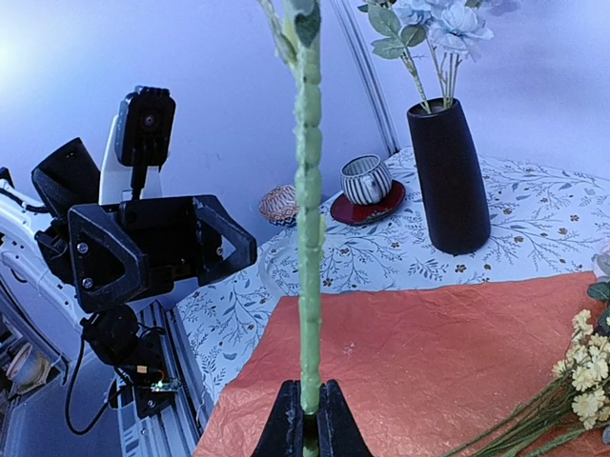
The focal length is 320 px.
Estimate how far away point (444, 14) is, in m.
0.294
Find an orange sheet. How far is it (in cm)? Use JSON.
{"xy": [431, 366], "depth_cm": 31.8}
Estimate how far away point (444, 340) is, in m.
0.337
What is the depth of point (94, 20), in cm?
44.7
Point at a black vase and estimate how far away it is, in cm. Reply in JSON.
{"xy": [454, 195], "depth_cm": 39.0}
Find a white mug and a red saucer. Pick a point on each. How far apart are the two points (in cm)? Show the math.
White mug: at (365, 175), depth: about 59.0 cm
Red saucer: at (348, 213), depth: about 63.6 cm
Difference in the image plane: about 7.4 cm
Depth difference = 63.6 - 59.0 = 4.6 cm
Distance = sqrt(difference in the image plane^2 + depth difference^2) = sqrt(7.4^2 + 4.6^2) = 8.7 cm
